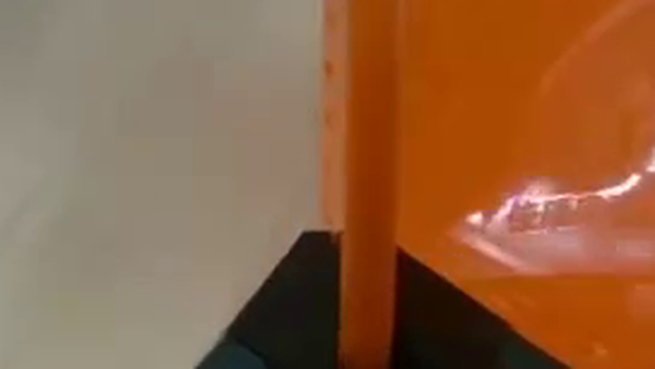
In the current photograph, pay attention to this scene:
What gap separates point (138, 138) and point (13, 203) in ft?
0.115

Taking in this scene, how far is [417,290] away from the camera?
0.284ft

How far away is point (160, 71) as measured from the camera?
0.193 metres

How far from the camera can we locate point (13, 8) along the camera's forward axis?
0.618 feet

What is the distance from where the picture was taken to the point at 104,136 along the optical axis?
7.52 inches

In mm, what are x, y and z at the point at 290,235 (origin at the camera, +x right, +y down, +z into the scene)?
(-10, 12, 197)

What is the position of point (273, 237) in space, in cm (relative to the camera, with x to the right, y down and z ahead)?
(-1.4, 1.3, 19.6)

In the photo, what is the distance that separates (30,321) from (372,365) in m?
0.137

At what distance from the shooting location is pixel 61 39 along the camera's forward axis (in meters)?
0.190

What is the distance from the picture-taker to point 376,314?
76 mm

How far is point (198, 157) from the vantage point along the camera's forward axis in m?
0.194

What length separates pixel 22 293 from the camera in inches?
7.41

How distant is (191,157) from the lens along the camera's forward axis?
194 mm

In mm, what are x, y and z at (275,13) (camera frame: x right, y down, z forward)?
(-14, -44, 197)
